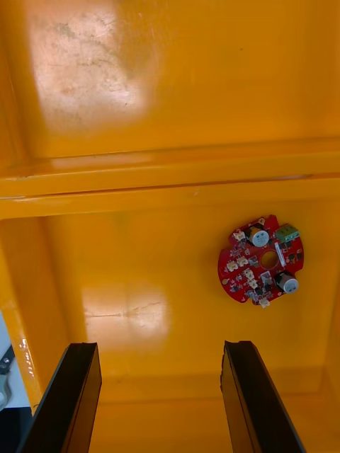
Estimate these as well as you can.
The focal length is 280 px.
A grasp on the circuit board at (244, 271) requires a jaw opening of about 9 centimeters.
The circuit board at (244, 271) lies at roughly 27 centimeters from the camera.
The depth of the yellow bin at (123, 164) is 21 centimeters.
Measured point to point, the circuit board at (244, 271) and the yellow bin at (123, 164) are 16 centimeters apart.
